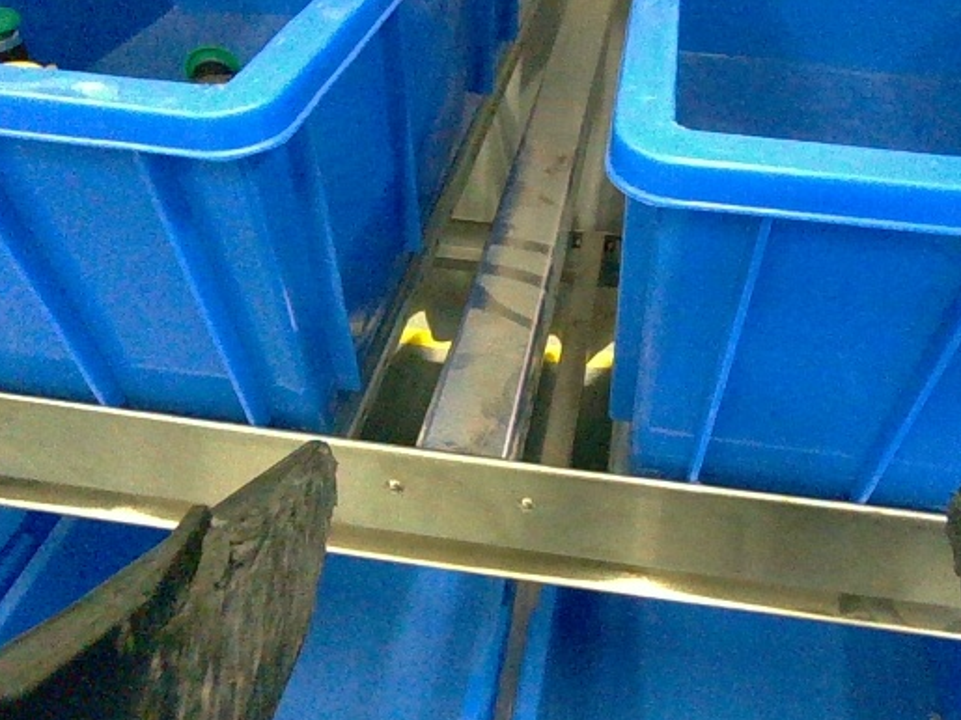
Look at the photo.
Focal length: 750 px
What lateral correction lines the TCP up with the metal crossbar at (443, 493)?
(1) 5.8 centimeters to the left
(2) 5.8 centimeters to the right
(1) 5.8 centimeters to the left
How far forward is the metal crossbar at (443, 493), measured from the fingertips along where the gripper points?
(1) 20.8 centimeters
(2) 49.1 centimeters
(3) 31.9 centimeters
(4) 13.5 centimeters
(4) 13.5 centimeters
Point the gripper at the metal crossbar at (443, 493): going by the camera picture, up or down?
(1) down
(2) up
(1) down
